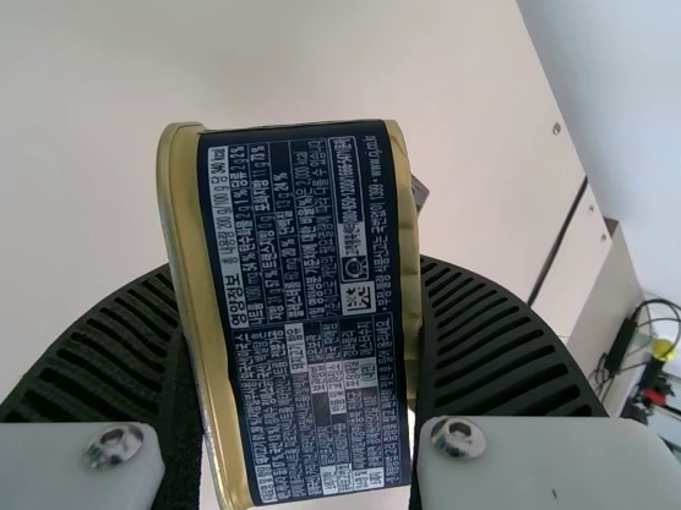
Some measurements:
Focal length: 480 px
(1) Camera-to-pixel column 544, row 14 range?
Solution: 513 millimetres
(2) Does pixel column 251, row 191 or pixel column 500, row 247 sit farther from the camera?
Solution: Pixel column 500, row 247
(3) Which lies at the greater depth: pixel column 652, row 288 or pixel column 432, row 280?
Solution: Pixel column 652, row 288
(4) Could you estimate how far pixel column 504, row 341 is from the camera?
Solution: 93 millimetres
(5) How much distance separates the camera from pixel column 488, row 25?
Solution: 425 millimetres
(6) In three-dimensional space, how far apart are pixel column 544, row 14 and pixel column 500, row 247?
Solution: 266 millimetres
